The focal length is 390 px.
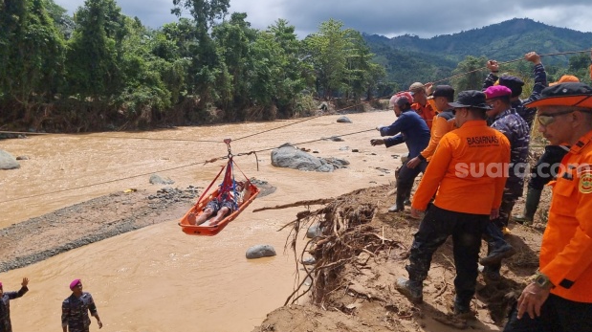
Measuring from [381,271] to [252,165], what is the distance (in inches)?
453

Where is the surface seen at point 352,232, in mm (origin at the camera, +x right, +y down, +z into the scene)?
(571, 668, 3987)

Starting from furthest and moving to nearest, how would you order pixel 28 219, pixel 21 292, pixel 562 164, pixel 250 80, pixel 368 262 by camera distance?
pixel 250 80, pixel 28 219, pixel 21 292, pixel 368 262, pixel 562 164

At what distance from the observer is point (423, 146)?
4.46 metres

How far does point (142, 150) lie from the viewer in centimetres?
1665

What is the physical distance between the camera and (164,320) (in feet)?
16.8

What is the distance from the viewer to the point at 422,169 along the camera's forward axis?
168 inches

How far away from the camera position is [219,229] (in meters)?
6.04

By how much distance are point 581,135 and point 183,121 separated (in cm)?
2541

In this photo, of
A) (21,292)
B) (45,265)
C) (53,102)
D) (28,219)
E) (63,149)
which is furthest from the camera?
(53,102)

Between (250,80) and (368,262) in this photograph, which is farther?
(250,80)

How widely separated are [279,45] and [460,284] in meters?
35.8

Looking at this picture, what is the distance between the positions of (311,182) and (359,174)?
2018 mm

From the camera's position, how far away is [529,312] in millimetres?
1692

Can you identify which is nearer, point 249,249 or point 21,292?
point 21,292

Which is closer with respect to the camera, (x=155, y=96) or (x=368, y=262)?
(x=368, y=262)

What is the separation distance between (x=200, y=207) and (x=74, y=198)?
527 centimetres

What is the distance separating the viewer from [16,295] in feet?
13.7

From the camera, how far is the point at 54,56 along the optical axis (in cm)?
1810

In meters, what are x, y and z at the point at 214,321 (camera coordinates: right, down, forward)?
(-1.05, 2.00, 5.06)

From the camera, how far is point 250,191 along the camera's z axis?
25.7 feet

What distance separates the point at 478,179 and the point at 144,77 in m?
22.2

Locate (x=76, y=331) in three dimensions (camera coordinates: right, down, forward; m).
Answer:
(-2.25, 1.69, 4.03)
